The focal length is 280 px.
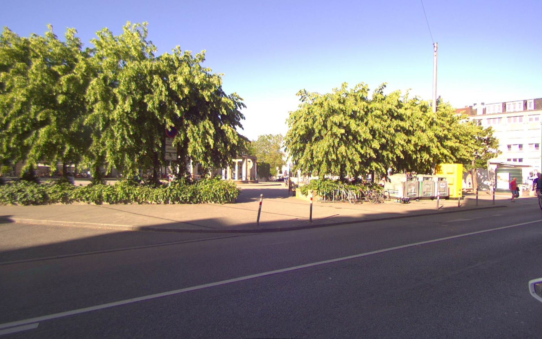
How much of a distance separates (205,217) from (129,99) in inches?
235

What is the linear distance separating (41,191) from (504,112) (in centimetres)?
8524

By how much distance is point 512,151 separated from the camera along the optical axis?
64865 mm

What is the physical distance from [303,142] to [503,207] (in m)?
10.7

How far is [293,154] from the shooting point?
17.2 metres

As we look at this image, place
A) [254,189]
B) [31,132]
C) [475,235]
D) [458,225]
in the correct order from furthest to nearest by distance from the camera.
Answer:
[254,189], [31,132], [458,225], [475,235]

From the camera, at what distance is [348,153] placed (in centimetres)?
1509

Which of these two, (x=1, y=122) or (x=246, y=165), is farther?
(x=246, y=165)

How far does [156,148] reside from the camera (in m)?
12.8

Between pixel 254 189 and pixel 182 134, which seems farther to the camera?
pixel 254 189

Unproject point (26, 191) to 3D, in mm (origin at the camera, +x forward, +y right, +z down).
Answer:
(11828, -10516, 827)

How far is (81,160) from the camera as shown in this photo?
38.6 ft

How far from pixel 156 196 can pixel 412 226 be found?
10970 millimetres

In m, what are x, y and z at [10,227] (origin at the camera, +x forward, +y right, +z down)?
(7.75, -7.32, 1.49)

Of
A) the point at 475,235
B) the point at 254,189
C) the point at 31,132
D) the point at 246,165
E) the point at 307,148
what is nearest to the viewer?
the point at 475,235

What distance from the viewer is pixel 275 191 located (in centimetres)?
2033

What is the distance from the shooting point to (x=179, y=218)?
30.2 feet

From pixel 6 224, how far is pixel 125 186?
16.4ft

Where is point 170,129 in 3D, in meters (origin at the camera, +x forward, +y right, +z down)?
(13.48, -4.97, -1.96)

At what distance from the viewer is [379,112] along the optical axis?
1734cm

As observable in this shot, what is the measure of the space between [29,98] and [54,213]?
5.14 m

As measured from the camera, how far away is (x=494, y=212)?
12.3 m
